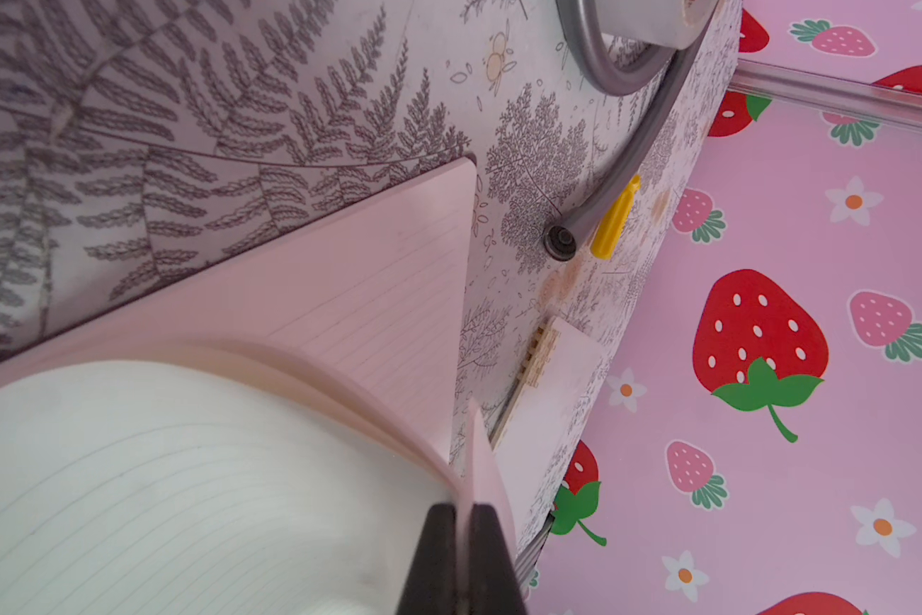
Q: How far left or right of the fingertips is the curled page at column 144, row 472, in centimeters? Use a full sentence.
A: Seen from the wrist camera, the curled page at column 144, row 472 is offset from the fingertips by 7.8 centimeters to the left.
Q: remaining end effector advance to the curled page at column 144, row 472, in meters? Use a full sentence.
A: To be level with the curled page at column 144, row 472, the gripper must still advance 0.016 meters.
